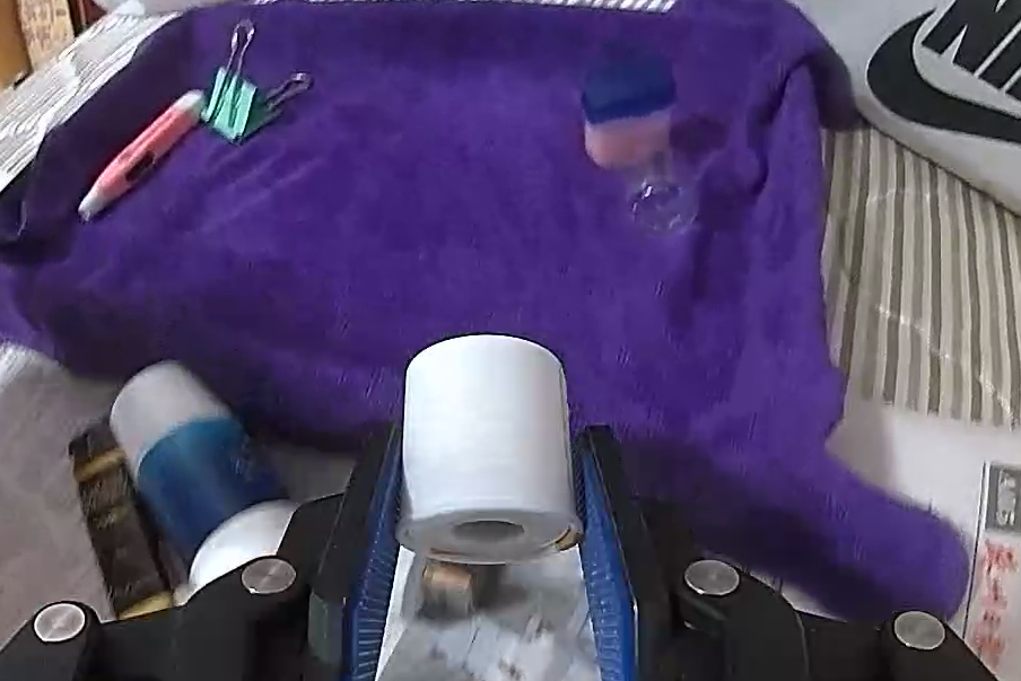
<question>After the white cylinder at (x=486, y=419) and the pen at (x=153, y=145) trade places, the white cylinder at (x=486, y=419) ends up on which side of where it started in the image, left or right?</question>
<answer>left</answer>
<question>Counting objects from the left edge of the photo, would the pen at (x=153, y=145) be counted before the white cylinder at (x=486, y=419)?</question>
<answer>yes</answer>
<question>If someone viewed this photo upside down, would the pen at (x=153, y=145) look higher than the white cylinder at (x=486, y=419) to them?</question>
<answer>no</answer>
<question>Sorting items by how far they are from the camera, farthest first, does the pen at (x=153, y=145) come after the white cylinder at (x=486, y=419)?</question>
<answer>no</answer>
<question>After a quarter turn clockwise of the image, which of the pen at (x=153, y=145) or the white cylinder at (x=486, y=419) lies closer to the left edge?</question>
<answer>the white cylinder</answer>
